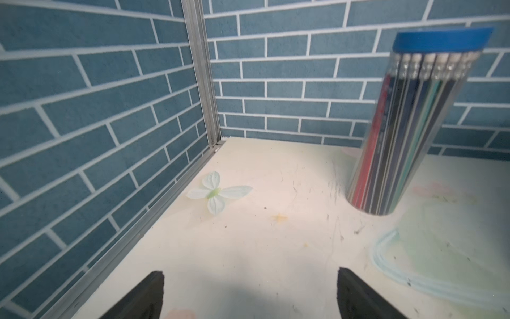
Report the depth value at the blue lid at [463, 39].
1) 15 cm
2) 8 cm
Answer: 1) 15 cm
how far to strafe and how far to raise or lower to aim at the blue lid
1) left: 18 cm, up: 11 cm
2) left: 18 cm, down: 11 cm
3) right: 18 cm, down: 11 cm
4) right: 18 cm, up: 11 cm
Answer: 4) right: 18 cm, up: 11 cm
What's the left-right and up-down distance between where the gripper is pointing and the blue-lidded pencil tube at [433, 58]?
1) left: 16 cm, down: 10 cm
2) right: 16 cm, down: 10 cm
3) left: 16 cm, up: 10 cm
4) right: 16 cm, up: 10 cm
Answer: 4) right: 16 cm, up: 10 cm
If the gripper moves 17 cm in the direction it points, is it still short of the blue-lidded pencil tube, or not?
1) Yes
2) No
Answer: 2) No
